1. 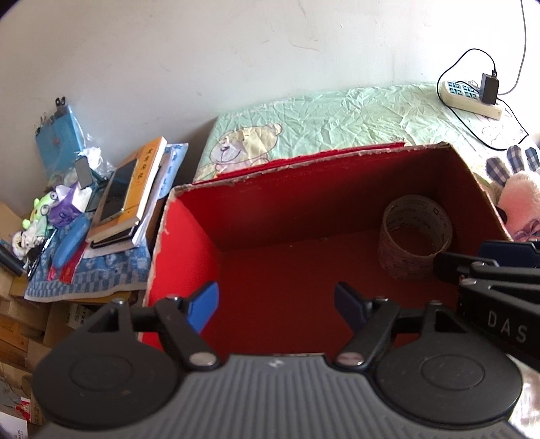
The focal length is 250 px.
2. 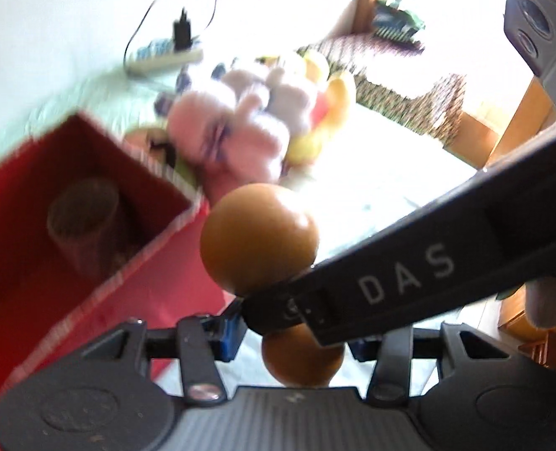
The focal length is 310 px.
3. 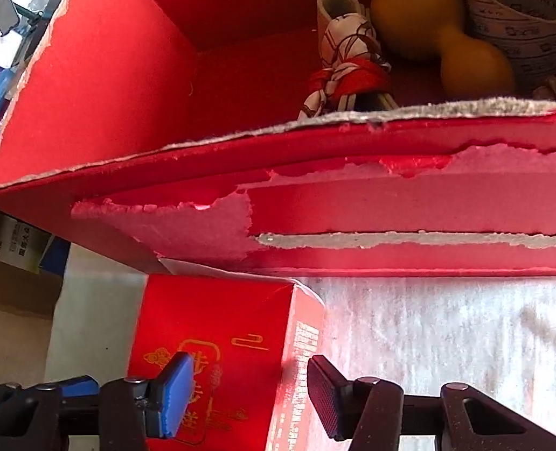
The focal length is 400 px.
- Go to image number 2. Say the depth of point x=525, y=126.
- 90.1 centimetres.
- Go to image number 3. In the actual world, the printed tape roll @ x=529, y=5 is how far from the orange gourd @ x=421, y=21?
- 10.1 centimetres.
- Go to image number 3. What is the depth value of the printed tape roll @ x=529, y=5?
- 19.9 centimetres.
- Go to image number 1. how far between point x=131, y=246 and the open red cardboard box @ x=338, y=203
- 35.8 centimetres.
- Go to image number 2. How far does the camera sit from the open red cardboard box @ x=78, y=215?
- 28.9 centimetres.
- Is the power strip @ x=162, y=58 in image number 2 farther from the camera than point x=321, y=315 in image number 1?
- Yep.
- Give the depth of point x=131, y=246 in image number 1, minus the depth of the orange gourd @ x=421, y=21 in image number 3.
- 21.1 centimetres.
